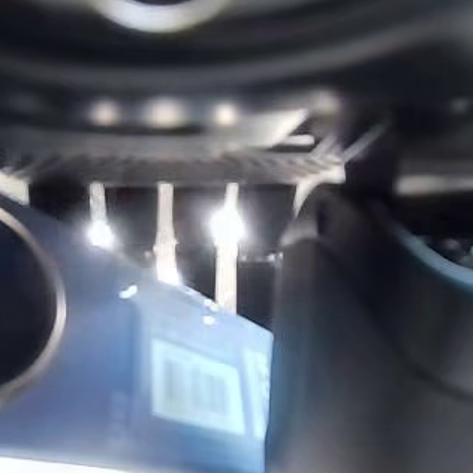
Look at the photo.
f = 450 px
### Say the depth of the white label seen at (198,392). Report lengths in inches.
3.3 inches

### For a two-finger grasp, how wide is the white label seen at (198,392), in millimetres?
13 millimetres

